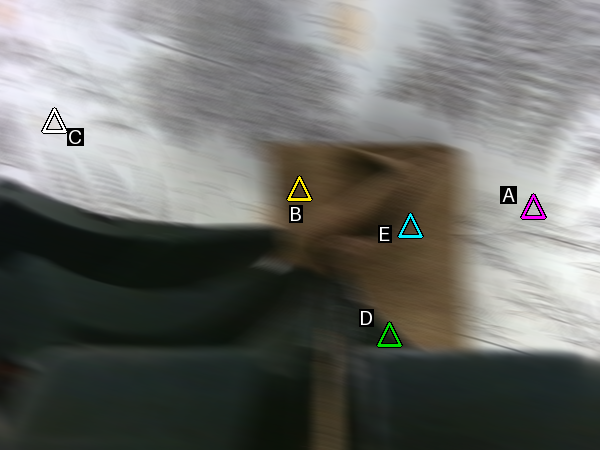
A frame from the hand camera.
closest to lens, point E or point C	point E
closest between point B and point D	point D
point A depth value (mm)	153
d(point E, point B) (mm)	53
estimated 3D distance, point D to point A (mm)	105
